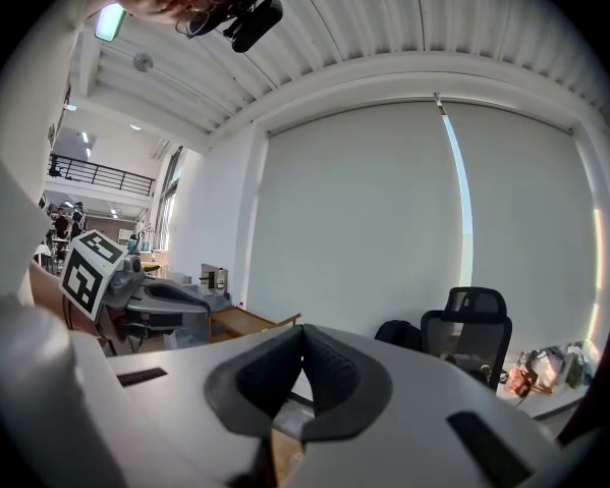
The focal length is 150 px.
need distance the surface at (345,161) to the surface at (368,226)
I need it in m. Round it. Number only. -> 0.6
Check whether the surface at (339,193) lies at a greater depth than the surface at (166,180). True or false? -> False.
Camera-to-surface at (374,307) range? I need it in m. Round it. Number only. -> 1.0
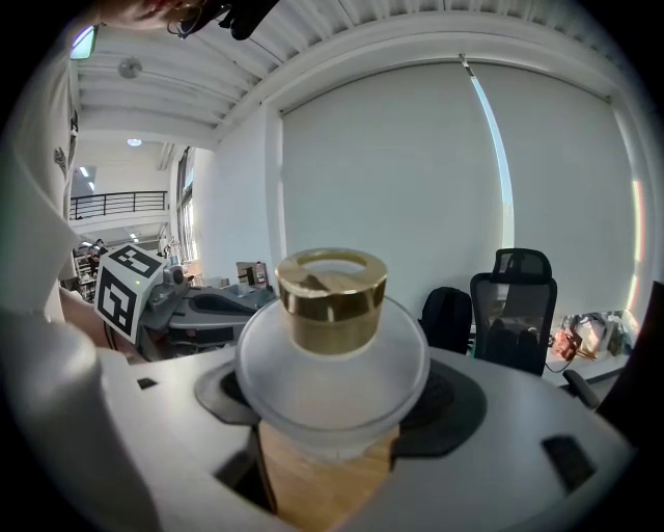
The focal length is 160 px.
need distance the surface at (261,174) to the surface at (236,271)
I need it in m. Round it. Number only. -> 1.2
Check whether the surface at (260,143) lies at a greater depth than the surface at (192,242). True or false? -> False.
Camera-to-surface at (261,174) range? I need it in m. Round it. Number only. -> 1.3
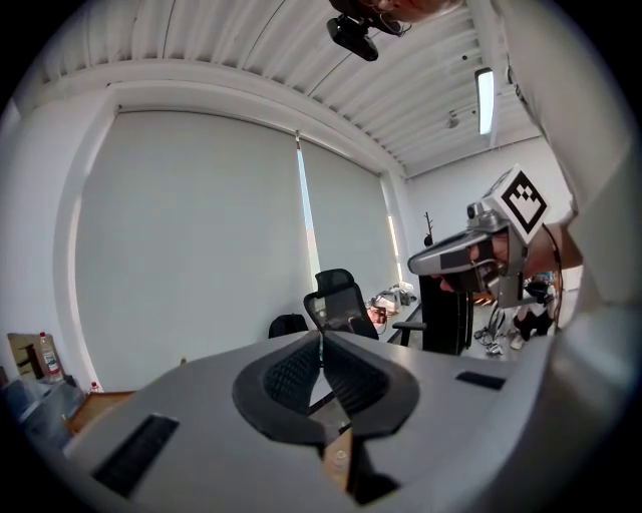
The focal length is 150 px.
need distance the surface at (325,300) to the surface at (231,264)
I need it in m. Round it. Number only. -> 0.7
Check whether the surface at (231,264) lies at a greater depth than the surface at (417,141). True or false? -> False.
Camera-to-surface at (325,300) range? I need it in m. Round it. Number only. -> 1.1
